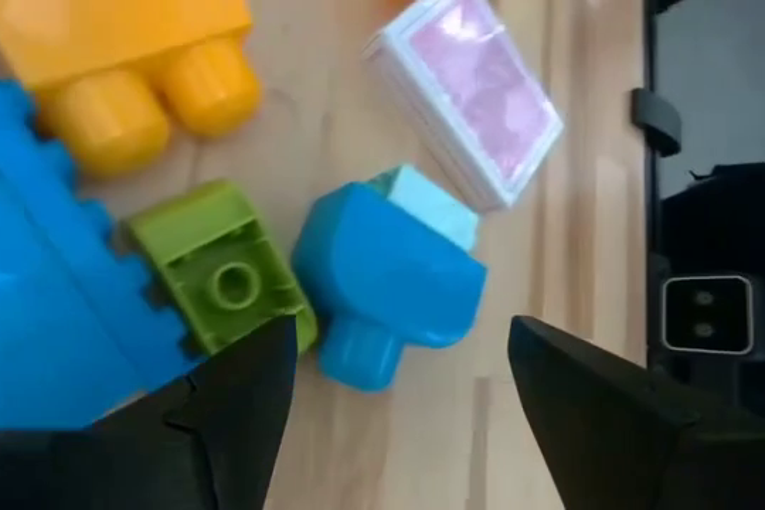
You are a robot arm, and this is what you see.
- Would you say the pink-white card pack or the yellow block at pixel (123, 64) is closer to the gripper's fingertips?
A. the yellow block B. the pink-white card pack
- A
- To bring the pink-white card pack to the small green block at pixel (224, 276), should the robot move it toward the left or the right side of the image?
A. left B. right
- A
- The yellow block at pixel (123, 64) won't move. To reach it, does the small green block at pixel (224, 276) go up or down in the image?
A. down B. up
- B
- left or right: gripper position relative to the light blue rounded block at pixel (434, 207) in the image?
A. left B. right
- A
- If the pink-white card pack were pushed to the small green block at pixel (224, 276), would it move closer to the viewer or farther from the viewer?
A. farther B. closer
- B
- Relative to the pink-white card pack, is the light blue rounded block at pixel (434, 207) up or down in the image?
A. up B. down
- B
